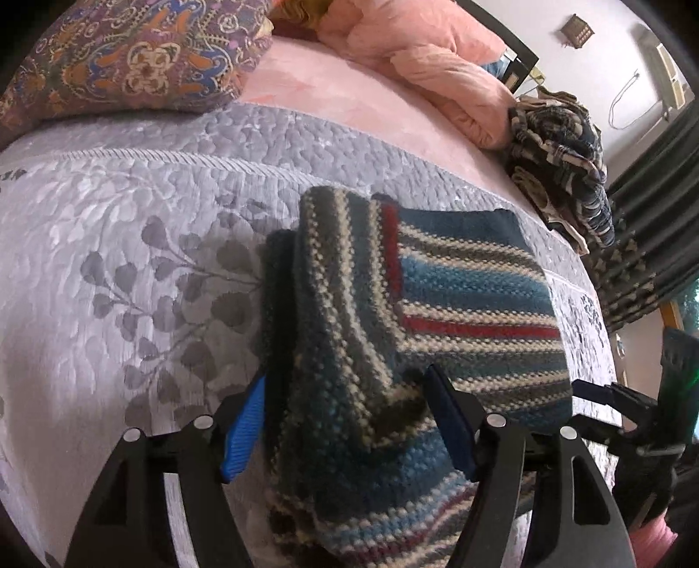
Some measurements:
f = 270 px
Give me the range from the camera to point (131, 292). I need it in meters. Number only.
0.136
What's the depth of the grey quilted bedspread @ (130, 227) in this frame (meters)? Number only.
0.149
